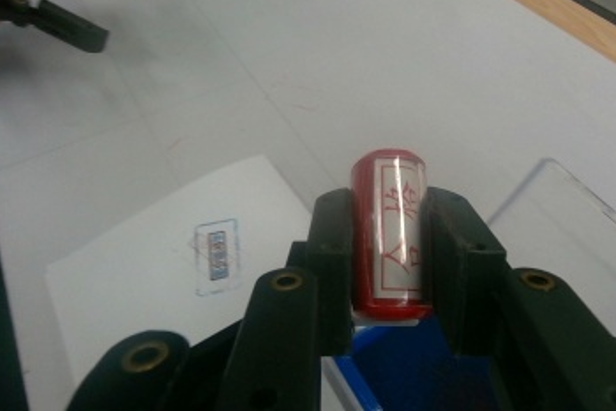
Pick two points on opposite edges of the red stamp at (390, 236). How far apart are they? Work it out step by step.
Physical span ≈ 4.2 cm
Edge pixels: (388, 148), (392, 319)
Span in the image = √((392 - 388)² + (319 - 148)²) = 171 px
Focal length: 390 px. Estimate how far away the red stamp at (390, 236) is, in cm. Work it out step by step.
Distance = focal length · physical span / span in the image = 390 · 4.2 / 171 = 9.6 cm
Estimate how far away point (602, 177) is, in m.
0.286
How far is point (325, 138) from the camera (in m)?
0.291
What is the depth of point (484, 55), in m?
0.361
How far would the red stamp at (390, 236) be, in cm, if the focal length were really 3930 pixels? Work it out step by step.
Distance = focal length · physical span / span in the image = 3930 · 4.2 / 171 = 96.5 cm
